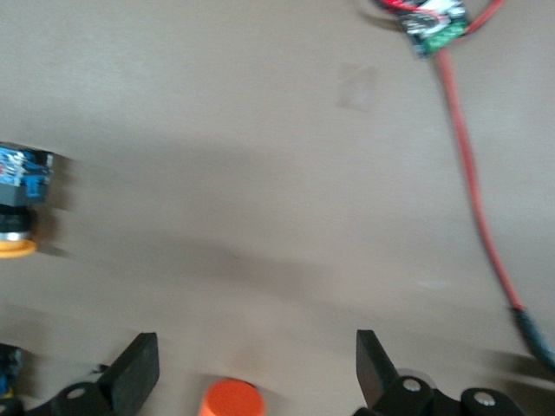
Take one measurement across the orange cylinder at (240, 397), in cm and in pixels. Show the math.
True size ≈ 4.5 cm
Edge pixels: (203, 397), (262, 397)
Size in the image = 262 − 203 = 59 px
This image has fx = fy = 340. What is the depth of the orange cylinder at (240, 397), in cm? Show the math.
Distance = focal length × true size ÷ size in the image = 340 × 4.5 ÷ 59 = 25.9 cm
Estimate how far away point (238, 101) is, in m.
0.233
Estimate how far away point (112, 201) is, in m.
0.251
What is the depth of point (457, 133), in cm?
22.9
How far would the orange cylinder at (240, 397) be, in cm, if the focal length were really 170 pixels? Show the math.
Distance = focal length × true size ÷ size in the image = 170 × 4.5 ÷ 59 = 13.0 cm
